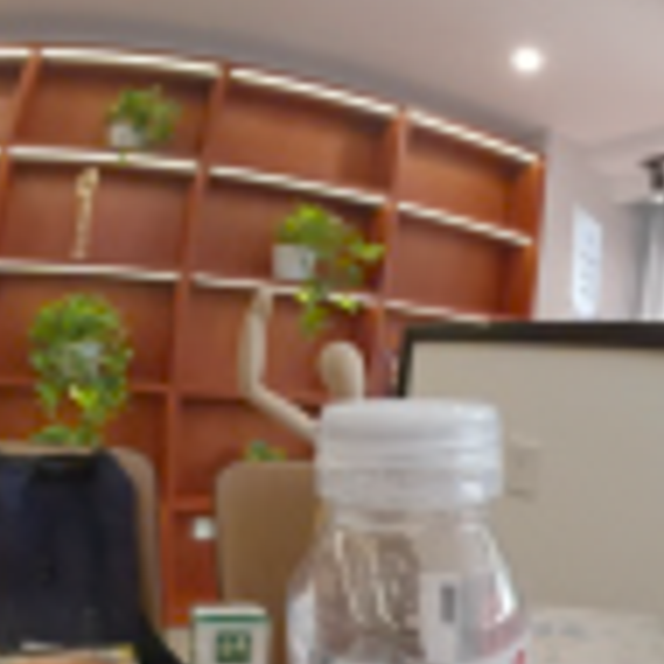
Camera distance of the point at (653, 87)? Give it in m. Use a full sentence. -> The camera sees the point at (653, 87) at a depth of 2.20 m.
Find the distance between the point at (604, 220) and the camera. Give it in m. Use a full sentence. -> Along the camera's viewing axis, the point at (604, 220) is 2.98 m out.
hey which is further back, the point at (359, 220) or the point at (80, 24)
Use a full sentence. -> From the camera's viewpoint, the farther of the point at (359, 220) and the point at (80, 24) is the point at (359, 220).
From where this photo was taken, how far away is the point at (625, 485)? Give it in m. Use a full sentence. -> The distance from the camera to the point at (625, 485) is 0.80 m.
Which is nearer to us in this shot, the point at (653, 185) or the point at (429, 352)? Use a full sentence. -> The point at (653, 185) and the point at (429, 352) differ in depth, and the closer of them is the point at (429, 352).
